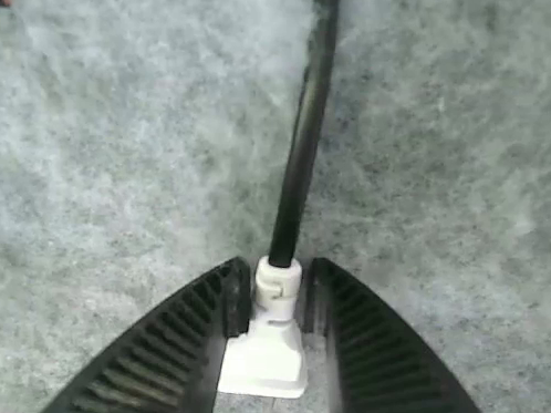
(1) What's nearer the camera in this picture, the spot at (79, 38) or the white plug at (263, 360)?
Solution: the spot at (79, 38)
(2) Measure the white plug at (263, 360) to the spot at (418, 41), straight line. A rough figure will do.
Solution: about 0.08 metres
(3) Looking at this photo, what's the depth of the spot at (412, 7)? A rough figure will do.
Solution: about 0.09 metres
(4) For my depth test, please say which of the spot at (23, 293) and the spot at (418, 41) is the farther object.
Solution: the spot at (23, 293)
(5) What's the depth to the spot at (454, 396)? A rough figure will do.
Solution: about 0.08 metres
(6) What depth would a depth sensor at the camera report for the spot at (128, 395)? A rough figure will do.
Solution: about 0.08 metres
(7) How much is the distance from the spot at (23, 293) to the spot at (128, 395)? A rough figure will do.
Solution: about 0.06 metres
